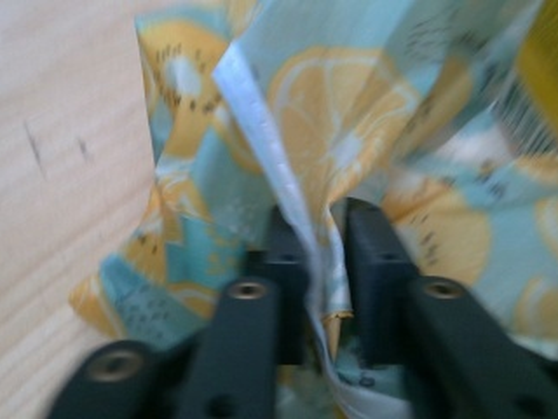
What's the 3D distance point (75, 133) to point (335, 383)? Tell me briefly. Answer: Just about 16.7 centimetres.
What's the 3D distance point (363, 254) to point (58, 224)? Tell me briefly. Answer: Just about 13.9 centimetres.
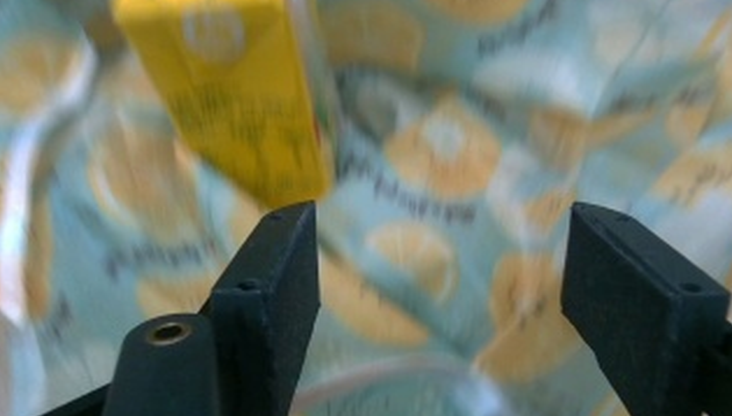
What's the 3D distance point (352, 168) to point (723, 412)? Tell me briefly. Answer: Just about 14.3 centimetres.
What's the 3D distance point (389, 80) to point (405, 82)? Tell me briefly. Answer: Just about 0.7 centimetres.
